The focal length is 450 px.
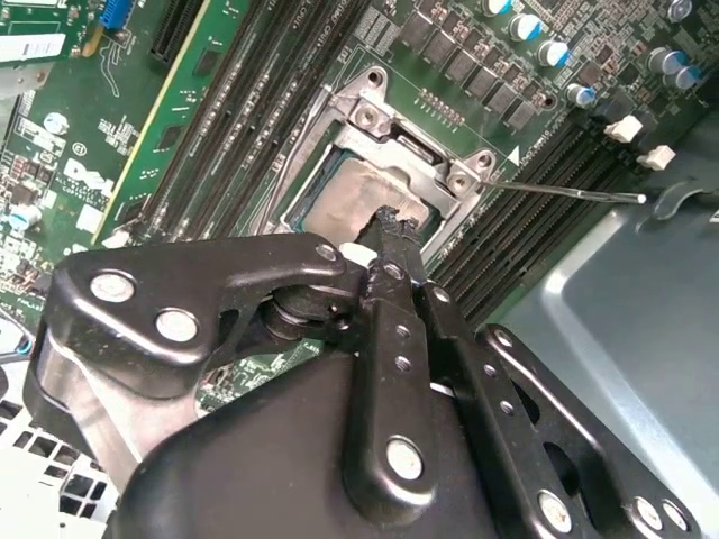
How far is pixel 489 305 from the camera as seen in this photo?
21.9 cm

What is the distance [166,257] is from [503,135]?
145mm

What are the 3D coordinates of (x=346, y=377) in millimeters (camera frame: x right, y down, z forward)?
(-2, 20, 81)

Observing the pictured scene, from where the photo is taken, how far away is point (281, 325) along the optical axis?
107 millimetres

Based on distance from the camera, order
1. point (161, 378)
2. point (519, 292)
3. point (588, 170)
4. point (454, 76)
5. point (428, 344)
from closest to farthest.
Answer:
point (161, 378) < point (428, 344) < point (454, 76) < point (588, 170) < point (519, 292)

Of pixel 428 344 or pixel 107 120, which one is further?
pixel 107 120

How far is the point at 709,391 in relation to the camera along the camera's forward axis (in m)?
0.134

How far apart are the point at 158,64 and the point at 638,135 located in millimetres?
181

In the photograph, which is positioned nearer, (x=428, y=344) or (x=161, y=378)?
(x=161, y=378)

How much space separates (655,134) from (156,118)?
0.182 meters

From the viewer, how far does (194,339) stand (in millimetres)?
68

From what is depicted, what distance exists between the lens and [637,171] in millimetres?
184

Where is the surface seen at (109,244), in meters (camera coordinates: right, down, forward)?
(-0.097, -0.009, 0.174)

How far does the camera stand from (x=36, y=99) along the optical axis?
0.166m

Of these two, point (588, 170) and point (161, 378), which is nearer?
point (161, 378)

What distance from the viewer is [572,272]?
0.206 meters

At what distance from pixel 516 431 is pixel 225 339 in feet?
0.195

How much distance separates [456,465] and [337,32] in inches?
5.72

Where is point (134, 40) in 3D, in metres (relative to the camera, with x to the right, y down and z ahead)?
(-0.080, -0.081, 0.158)

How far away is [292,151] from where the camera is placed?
178 millimetres

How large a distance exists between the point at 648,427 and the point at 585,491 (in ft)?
0.239

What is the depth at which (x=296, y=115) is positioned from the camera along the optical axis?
0.171m

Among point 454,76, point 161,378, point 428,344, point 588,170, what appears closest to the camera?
point 161,378
